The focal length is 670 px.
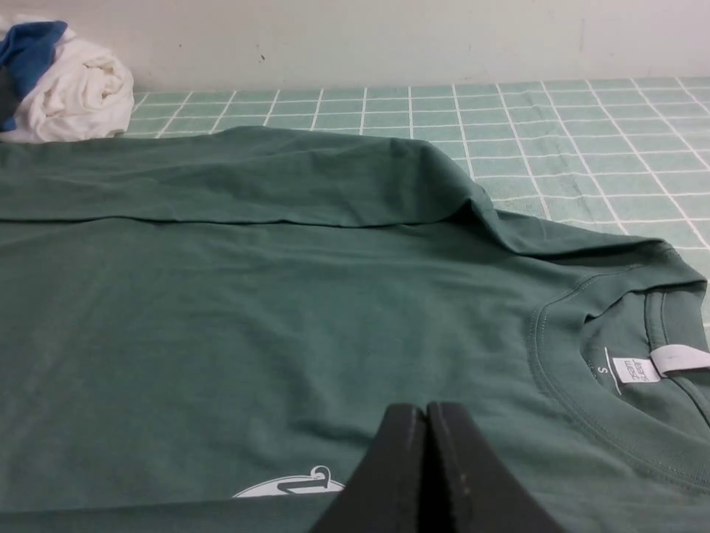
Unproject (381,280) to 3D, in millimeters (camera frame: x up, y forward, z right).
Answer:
(-9, 417, 17)

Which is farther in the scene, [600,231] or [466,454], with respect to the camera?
[600,231]

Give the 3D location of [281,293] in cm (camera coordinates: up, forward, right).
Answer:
(-1.6, 41.2, -4.5)

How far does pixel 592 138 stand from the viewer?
1.906ft

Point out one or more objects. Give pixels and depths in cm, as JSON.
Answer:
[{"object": "small white logo", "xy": [290, 486], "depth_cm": 29.1}, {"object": "white neck label", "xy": [693, 360], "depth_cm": 33.5}]

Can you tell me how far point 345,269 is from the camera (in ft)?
1.406

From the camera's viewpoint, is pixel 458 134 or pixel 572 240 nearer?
pixel 572 240

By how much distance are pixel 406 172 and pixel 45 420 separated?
27.7 centimetres

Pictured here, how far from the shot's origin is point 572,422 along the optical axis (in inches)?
12.06

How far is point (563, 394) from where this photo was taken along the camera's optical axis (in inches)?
12.66

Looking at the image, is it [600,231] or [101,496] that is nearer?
[101,496]

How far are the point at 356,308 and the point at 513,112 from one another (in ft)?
1.122

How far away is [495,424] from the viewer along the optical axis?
309 mm

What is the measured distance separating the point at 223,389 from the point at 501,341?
0.148 m

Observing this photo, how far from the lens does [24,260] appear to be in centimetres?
46.3

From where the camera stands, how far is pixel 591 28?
68.0cm

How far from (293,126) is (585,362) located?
400 millimetres

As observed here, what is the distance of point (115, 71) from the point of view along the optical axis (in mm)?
719
